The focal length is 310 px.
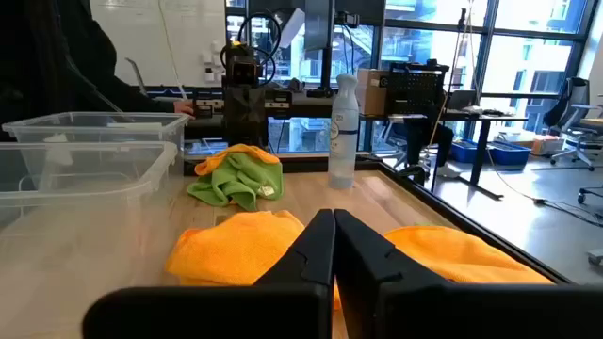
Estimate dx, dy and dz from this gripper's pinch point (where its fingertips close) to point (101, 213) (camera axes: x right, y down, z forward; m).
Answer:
(-0.186, 0.017, 0.149)

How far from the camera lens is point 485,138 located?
3082 mm

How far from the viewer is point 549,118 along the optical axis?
434.7 centimetres

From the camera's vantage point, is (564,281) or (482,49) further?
(482,49)

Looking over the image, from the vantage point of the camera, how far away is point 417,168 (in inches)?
29.21

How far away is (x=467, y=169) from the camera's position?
3.710m

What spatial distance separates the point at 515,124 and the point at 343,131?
503.6 centimetres

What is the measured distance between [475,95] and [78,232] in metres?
3.672

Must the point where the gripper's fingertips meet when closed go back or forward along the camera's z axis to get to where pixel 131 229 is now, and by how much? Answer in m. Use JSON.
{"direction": "forward", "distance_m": 0.165}

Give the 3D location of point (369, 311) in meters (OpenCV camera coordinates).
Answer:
(0.013, 0.030, 0.064)

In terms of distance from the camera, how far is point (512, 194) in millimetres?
3108

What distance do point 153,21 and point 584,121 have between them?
510.1 centimetres

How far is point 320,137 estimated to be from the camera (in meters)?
3.619

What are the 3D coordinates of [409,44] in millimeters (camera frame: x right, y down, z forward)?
(1408, -1753, 4232)

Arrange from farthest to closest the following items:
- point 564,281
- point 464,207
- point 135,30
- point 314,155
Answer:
point 135,30 → point 464,207 → point 314,155 → point 564,281

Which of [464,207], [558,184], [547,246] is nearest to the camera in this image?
[547,246]

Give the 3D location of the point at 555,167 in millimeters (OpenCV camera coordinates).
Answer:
(3327, -52, 4079)

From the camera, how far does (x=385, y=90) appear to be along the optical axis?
2.460 meters

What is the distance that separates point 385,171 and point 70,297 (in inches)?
26.92

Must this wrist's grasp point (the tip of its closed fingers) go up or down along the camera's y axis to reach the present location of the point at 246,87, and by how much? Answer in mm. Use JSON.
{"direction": "up", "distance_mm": 174}

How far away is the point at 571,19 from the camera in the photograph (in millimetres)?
4342

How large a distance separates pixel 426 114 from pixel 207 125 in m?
1.980

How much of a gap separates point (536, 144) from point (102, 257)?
535.9cm

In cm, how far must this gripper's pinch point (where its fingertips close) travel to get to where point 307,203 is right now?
49.3

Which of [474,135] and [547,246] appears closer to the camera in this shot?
[547,246]

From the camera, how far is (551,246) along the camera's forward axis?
2170 millimetres

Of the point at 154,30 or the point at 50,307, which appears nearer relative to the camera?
the point at 50,307
